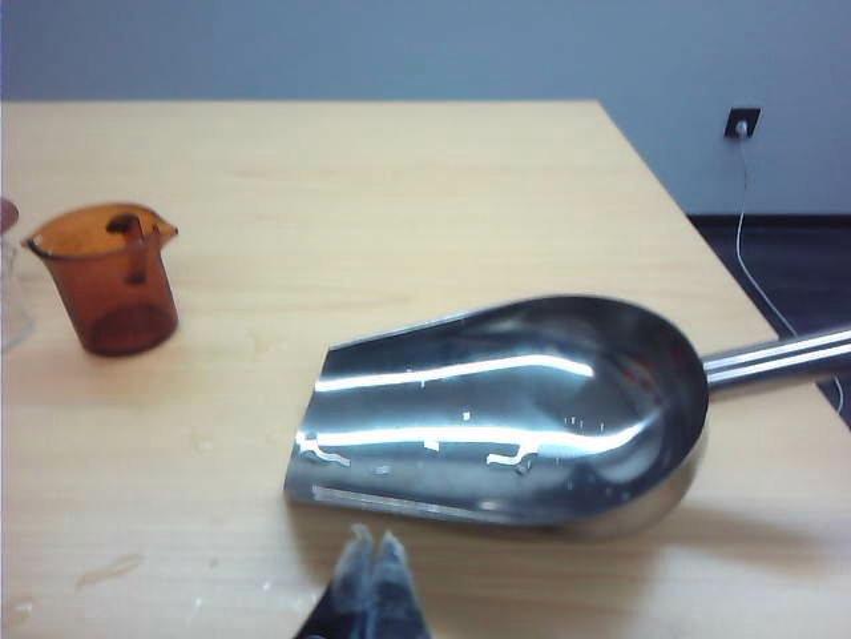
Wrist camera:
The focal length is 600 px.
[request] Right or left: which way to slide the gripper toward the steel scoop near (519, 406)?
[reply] right
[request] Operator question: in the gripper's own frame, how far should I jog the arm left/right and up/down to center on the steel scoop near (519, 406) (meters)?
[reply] 0.043 m to the right; 0.088 m down
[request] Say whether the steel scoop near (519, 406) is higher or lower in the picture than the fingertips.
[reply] higher
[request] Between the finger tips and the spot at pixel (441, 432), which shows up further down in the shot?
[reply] the finger tips
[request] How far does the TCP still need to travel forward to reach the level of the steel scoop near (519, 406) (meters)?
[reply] about 0.142 m
